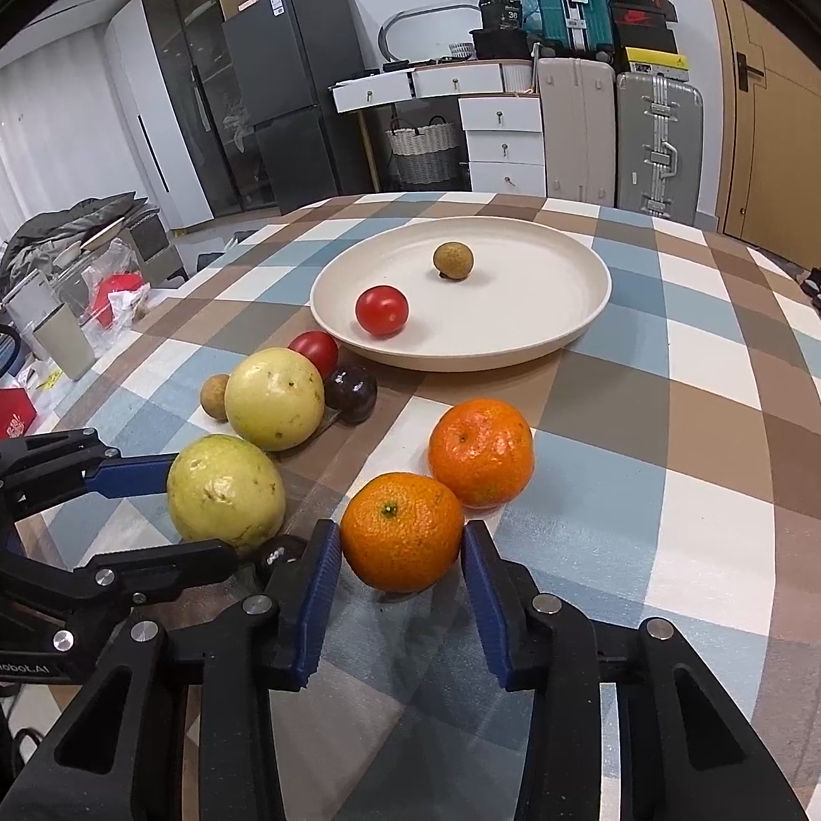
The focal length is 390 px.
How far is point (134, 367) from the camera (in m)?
0.32
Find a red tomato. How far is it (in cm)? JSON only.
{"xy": [383, 309], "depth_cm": 23.3}
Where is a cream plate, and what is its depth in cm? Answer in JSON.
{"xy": [533, 289], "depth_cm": 26.2}
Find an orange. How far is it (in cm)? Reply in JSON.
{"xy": [400, 528], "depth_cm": 12.1}
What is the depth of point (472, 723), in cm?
10.8
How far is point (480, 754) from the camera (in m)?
0.10
